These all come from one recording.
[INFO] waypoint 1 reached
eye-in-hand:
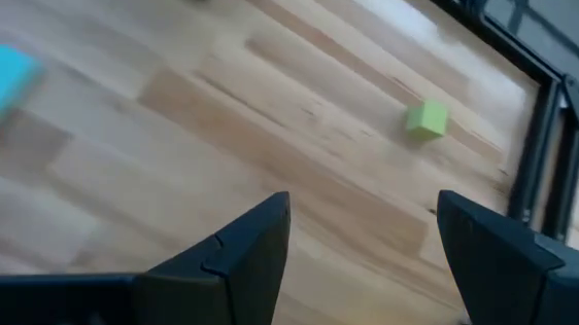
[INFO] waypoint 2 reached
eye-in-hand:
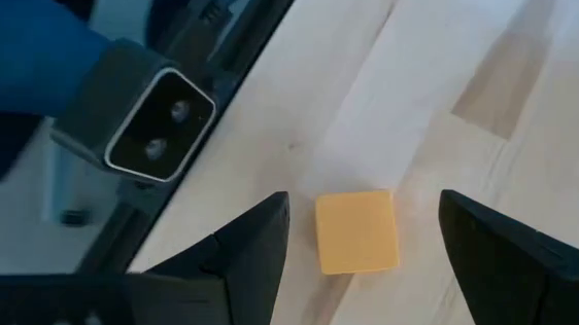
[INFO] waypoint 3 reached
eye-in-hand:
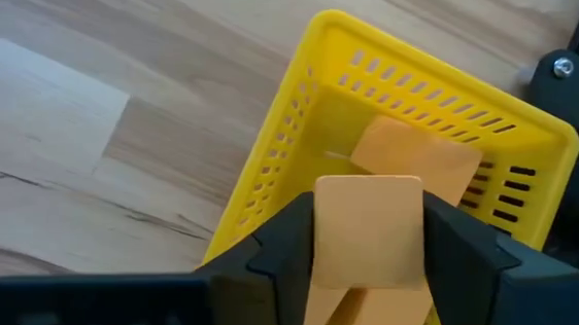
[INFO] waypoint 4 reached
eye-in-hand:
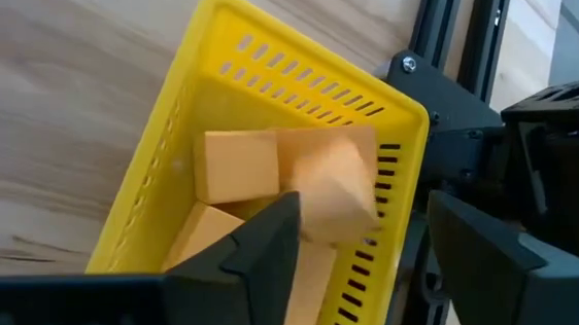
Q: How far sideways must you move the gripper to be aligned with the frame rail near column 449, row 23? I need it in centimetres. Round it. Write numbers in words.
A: Right: seven centimetres
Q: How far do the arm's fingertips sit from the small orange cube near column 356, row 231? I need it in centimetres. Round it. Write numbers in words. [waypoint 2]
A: Two centimetres
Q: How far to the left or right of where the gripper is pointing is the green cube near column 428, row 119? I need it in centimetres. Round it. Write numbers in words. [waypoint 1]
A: Right: eight centimetres
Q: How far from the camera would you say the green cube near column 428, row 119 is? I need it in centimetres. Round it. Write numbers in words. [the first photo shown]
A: Thirty-three centimetres
